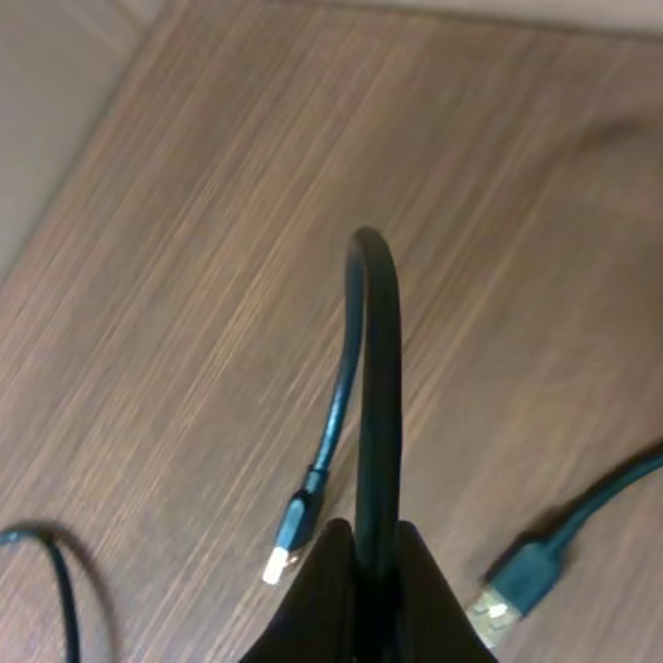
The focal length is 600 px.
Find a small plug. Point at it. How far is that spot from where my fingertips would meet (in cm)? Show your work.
Where the fingertips would meet: pixel (371, 549), depth ~ 9.5 cm
Small plug: pixel (299, 518), depth ~ 20.7 cm
Ahead = object depth - fingertip depth = 20.7 - 9.5 = 11.2 cm
Right of the fingertips ~ -2.5 cm
Down from the fingertips ~ 3.1 cm
Straight-line distance = sqrt(ahead**2 + right**2 + down**2) = sqrt(11.2**2 + (-2.5)**2 + 3.1**2) = 11.9 cm
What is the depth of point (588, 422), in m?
0.17
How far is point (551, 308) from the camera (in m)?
0.19
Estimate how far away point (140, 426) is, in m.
0.26
